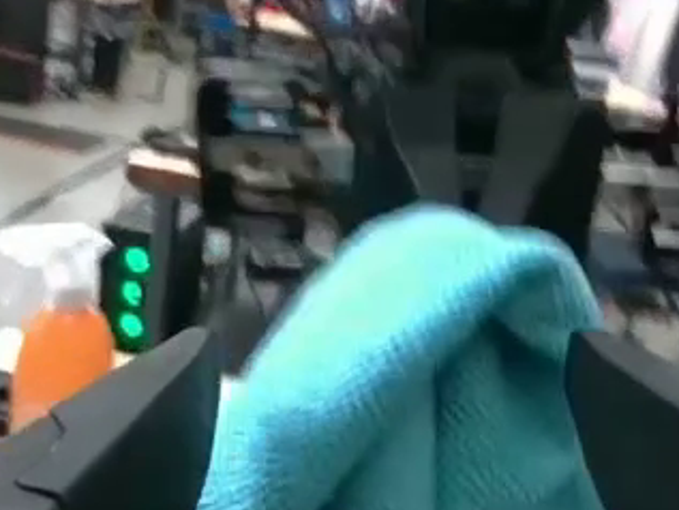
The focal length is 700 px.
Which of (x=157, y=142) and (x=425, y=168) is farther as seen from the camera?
(x=157, y=142)

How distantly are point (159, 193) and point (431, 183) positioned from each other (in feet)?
5.13

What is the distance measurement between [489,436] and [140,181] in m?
1.64

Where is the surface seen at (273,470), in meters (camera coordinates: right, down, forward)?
(-0.010, 0.032, 0.104)

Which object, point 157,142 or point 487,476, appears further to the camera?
point 157,142

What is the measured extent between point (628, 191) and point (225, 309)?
2445 millimetres

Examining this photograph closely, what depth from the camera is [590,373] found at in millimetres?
98

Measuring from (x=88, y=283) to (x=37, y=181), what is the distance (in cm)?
374.3

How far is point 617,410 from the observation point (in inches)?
3.57

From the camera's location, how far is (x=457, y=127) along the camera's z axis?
0.21 meters

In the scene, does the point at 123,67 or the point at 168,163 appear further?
the point at 123,67

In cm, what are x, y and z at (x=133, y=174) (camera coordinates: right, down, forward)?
(-49.3, -19.3, 165.9)

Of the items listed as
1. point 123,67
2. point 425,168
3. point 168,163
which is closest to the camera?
point 425,168

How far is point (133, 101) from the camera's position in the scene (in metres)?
5.68

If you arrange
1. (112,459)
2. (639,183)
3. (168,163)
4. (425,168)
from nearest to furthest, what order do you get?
(112,459), (425,168), (639,183), (168,163)

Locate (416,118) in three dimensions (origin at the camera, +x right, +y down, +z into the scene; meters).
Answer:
(0.022, -0.039, 0.200)

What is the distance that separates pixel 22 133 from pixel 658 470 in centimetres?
527.1

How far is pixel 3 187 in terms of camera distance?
3741 millimetres

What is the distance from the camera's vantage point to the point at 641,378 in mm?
85

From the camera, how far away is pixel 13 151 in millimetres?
4371

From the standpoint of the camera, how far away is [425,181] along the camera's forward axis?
0.611 feet

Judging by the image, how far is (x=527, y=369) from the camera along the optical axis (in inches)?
4.95

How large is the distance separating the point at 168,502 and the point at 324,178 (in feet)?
0.51
